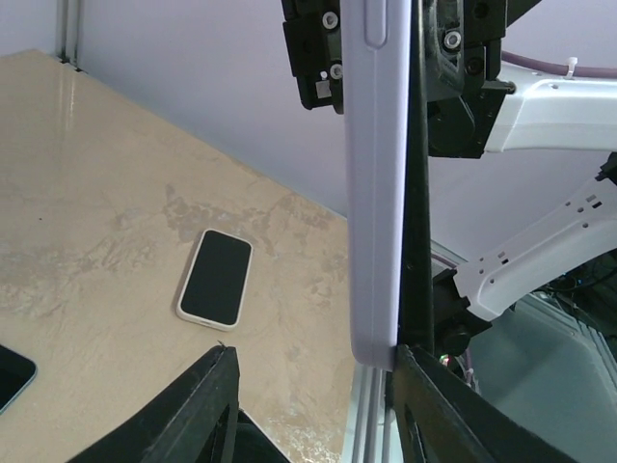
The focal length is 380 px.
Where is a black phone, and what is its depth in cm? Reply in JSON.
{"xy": [213, 289], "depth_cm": 47.2}
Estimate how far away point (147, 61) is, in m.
0.704
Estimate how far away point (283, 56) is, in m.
0.653
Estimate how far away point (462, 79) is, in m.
0.170
